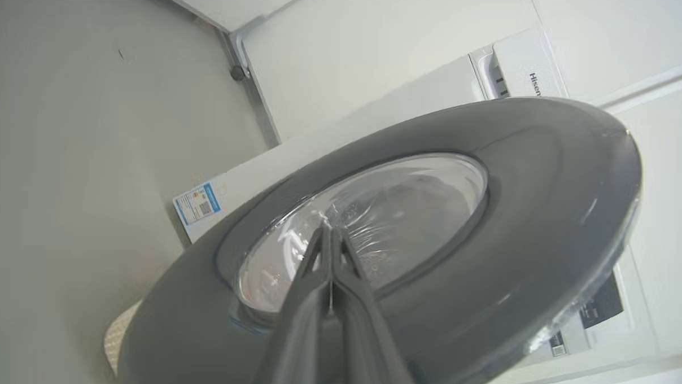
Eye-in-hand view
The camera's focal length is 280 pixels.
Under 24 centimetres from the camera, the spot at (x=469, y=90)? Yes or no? No
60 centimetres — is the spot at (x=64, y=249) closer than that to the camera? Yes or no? Yes
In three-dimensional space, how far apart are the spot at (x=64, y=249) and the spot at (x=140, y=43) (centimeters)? Approximately 54.2 centimetres
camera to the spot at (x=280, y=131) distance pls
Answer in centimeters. Approximately 109.6 centimetres
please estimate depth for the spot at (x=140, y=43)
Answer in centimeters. Approximately 66.8 centimetres
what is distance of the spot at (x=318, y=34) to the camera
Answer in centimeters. Approximately 101.8 centimetres
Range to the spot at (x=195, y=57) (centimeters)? Approximately 89.0 centimetres
